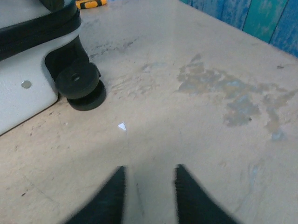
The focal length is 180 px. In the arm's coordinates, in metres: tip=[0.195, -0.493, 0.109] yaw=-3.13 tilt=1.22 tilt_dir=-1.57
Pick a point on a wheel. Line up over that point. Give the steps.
Wheel: at (80, 83)
Going straight down, the gripper lands at: (149, 220)
Gap right in the picture ≈ -0.089 m
Gap up in the picture ≈ 0.147 m
Picture right, in the arm's axes = (cos(yaw), sin(yaw)) = (cos(-3.13), sin(-3.13)) = (-1.000, -0.012)
Picture up, in the arm's axes = (-sin(yaw), cos(yaw)) = (0.012, -1.000)
Move = gap right × picture right + gap up × picture up = -0.089 × (-1.000, -0.012) + 0.147 × (0.012, -1.000) = (0.091, -0.146) m
New position = tip + move = (0.195, -0.493) + (0.091, -0.146) = (0.286, -0.639) m
Distance to move = √(0.091² + (-0.146)²) = 0.172 m
Lined up already (within 0.02 m)? 0.172 ≥ 0.02, so no
